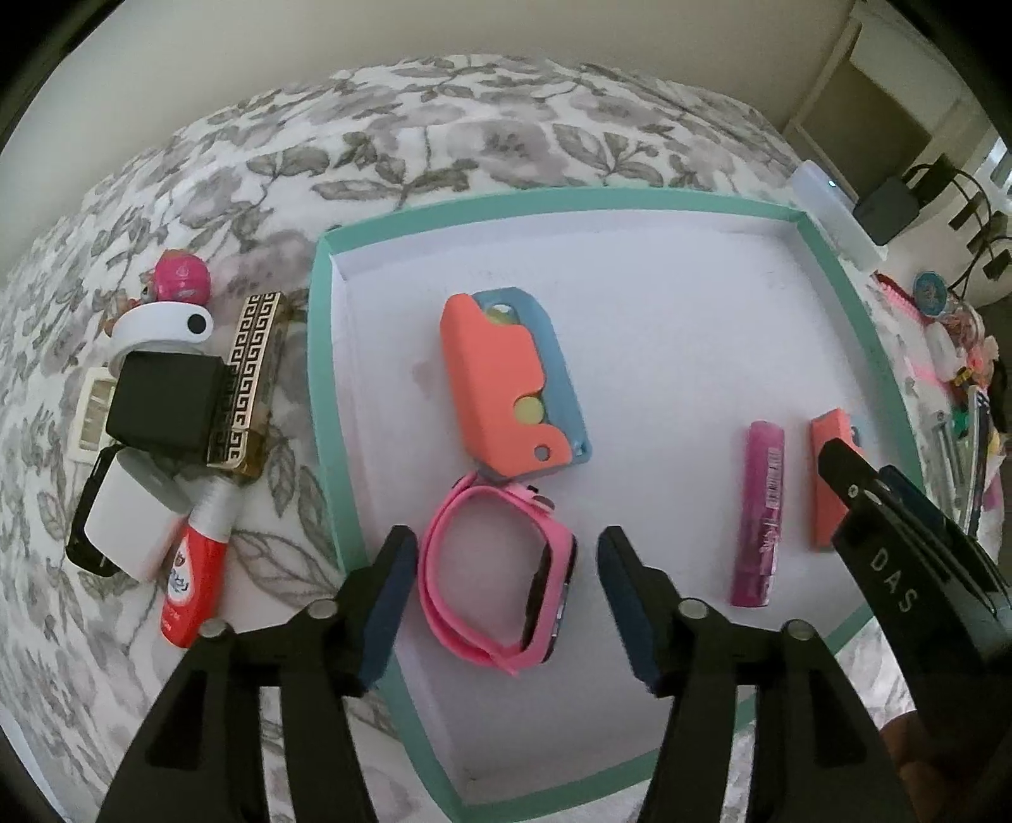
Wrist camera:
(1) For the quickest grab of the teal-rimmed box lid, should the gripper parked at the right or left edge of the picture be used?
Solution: Left.
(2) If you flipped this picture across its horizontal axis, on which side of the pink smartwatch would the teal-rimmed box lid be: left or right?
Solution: Left.
